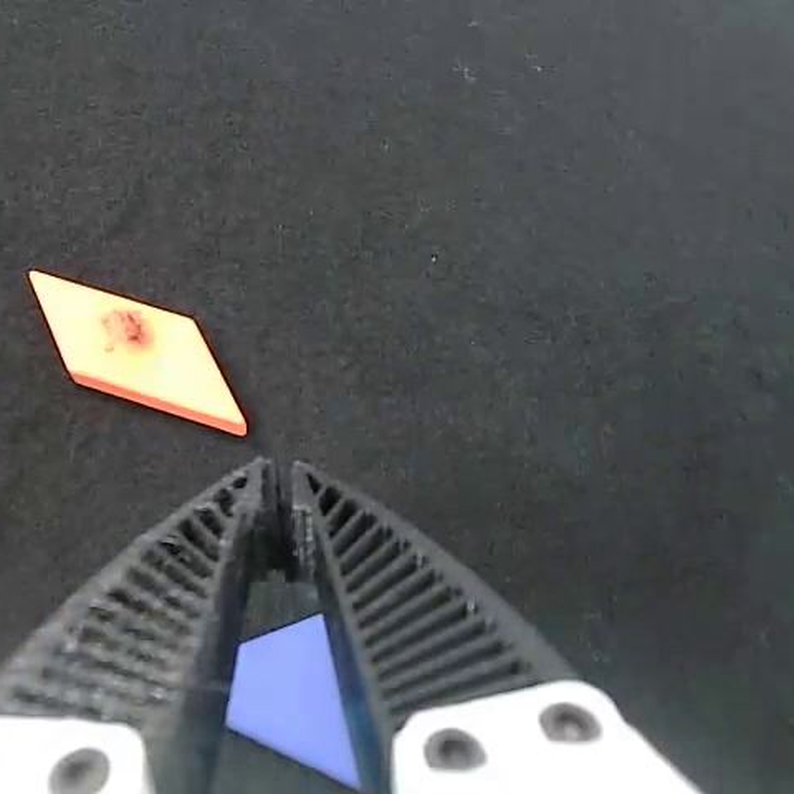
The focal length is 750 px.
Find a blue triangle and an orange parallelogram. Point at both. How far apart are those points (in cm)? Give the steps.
Blue triangle: at (290, 697), depth ≈ 16.3 cm
Orange parallelogram: at (139, 351), depth ≈ 19.8 cm
Gap across the image ≈ 8.7 cm
Depth gap = 19.8 − 16.3 = 3.5 cm
Distance = √(gap across the image² + depth gap²) = √(8.7² + 3.5²) = 9.4 cm
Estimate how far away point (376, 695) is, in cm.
8.4
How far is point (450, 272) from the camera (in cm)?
22.9
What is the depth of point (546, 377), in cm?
21.3
